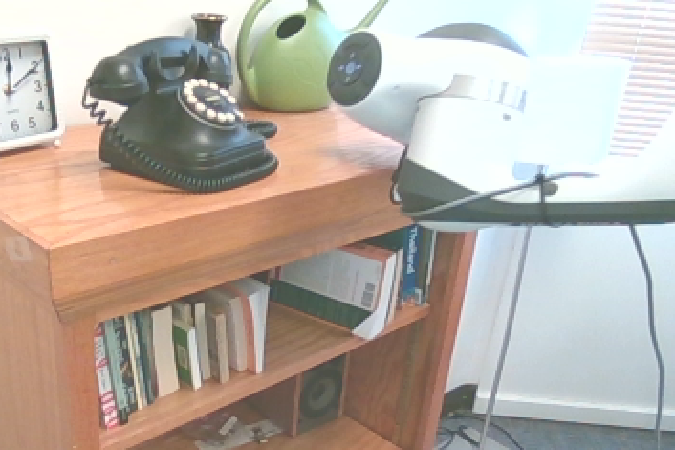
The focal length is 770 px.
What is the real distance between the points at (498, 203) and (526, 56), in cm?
12.9
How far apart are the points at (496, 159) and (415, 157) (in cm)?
6.9
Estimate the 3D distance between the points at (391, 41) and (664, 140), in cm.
23.9
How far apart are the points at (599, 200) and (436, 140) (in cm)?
14.4
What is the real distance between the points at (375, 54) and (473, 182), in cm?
14.3
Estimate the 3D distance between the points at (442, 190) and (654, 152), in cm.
16.4
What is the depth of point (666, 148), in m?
0.59
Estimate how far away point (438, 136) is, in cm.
68.0
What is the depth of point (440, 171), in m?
0.68
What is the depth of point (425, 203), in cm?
69.0
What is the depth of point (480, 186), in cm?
67.1
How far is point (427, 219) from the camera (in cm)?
70.3
